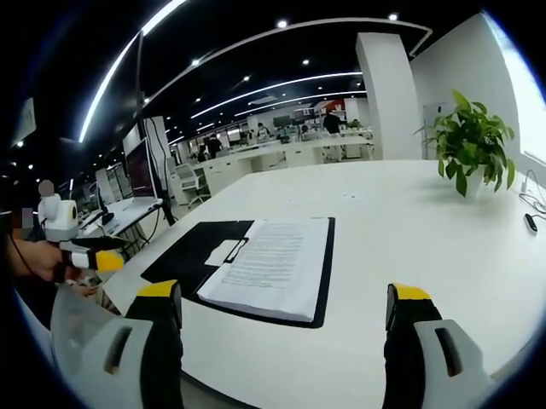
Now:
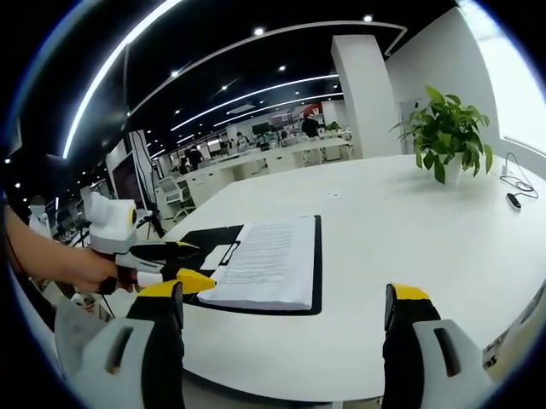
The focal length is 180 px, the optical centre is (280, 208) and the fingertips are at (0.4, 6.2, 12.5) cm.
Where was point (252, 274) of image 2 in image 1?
[256, 277]
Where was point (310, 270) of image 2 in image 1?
[317, 278]
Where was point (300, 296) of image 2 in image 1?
[303, 307]
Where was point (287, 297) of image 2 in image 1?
[289, 307]
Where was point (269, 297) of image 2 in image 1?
[270, 305]
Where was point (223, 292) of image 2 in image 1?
[224, 293]
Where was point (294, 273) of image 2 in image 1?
[300, 280]
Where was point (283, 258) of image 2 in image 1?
[291, 262]
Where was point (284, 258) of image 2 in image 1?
[292, 262]
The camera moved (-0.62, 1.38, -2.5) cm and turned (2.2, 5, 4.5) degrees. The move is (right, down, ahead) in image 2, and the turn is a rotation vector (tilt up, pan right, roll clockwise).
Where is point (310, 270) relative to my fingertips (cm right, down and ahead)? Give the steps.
Match in image 1: (317, 278)
Lens distortion: too large to triangulate
Depth by eye: about 30.9 cm
Right of the camera: about 5.4 cm
Down from the camera: about 11.3 cm
Offset = (right, down, depth) - fingertips = (5.4, 11.3, 30.9) - (0.4, 6.2, 12.5) = (5.0, 5.1, 18.4) cm
Would closing now pinch that exact spot? no
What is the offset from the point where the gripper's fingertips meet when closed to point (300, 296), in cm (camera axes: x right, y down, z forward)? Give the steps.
Match in image 1: (303, 307)
Lens distortion: too large to triangulate
Depth by eye: about 25.6 cm
Right of the camera: about 3.1 cm
Down from the camera: about 13.8 cm
Offset = (right, down, depth) - fingertips = (3.1, 13.8, 25.6) - (0.4, 6.2, 12.5) = (2.7, 7.6, 13.1) cm
Would closing now pinch that exact spot? no
